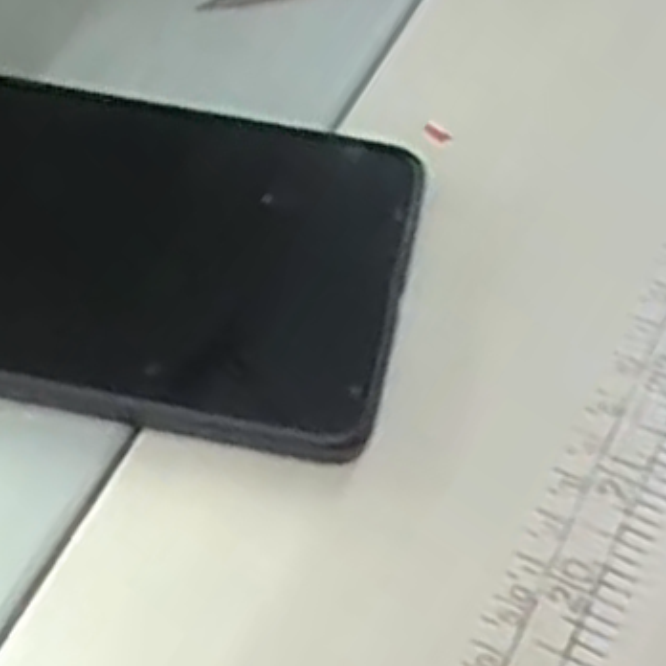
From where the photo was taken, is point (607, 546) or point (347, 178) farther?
point (347, 178)

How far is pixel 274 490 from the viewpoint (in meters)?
0.281

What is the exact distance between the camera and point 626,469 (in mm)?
286

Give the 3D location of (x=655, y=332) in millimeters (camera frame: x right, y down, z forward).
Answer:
(68, 0, 302)

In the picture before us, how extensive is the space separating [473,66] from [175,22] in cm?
7.3

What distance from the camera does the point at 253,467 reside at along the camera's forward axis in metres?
0.284

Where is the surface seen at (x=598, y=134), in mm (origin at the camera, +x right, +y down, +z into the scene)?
(61, -46, 330)

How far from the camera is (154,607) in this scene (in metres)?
0.268

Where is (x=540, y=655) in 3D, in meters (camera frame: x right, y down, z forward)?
(0.039, 0.061, 0.266)

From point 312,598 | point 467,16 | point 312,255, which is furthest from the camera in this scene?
point 467,16

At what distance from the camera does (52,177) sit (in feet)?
1.011

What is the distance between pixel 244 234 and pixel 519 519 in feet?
0.279

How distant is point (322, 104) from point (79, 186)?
5.9 cm

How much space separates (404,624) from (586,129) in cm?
13.0

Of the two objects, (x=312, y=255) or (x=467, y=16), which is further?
(x=467, y=16)

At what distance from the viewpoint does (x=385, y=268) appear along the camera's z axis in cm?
30.3

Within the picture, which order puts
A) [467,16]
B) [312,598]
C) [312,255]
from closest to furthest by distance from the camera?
[312,598] → [312,255] → [467,16]

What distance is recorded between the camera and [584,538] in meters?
0.278

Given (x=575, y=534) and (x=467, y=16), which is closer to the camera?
(x=575, y=534)

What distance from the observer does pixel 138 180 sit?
0.308 meters

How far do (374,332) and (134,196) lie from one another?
6.1 cm

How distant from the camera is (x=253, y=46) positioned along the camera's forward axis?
0.335m

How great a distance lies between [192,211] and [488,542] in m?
0.096
